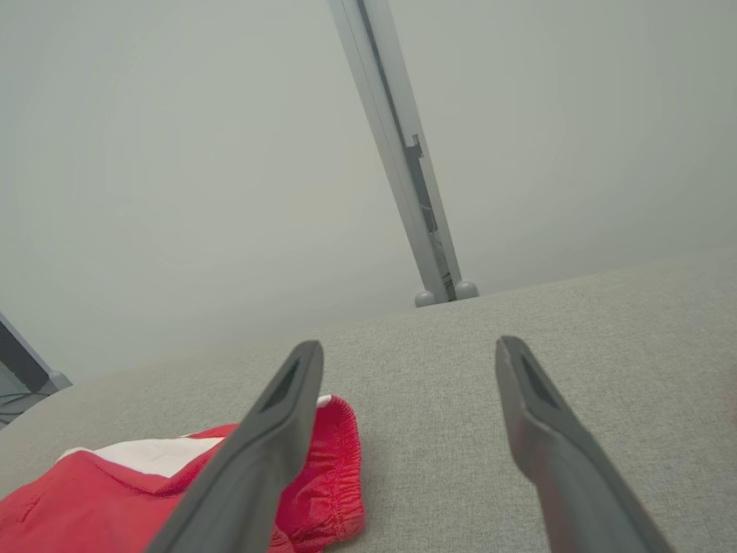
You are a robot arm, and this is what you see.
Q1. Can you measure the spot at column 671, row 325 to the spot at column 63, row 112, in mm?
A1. 961

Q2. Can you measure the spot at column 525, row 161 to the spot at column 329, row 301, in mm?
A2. 421

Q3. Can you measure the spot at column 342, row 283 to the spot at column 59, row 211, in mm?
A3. 577

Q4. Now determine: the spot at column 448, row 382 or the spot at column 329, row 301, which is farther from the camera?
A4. spot at column 329, row 301

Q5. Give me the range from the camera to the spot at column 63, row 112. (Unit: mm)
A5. 803

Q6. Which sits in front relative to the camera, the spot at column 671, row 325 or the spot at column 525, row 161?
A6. spot at column 671, row 325

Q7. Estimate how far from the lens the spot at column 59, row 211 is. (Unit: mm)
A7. 891

